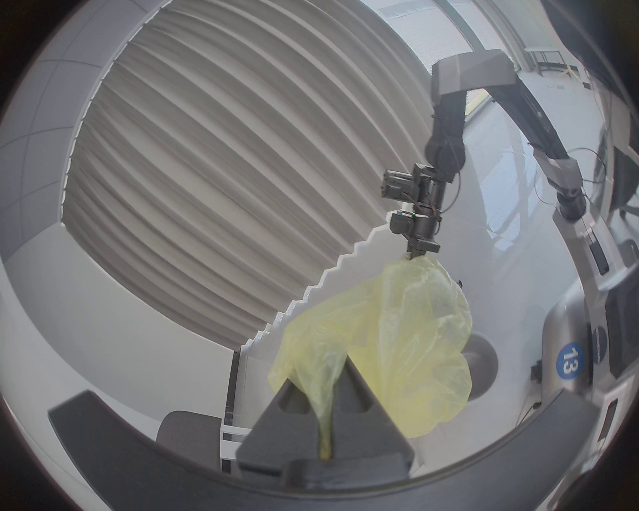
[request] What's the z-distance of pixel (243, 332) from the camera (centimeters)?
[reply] 177.1 centimeters or so.
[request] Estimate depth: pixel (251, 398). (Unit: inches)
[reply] Maybe 50.3 inches.
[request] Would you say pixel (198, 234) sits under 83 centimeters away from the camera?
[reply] No.
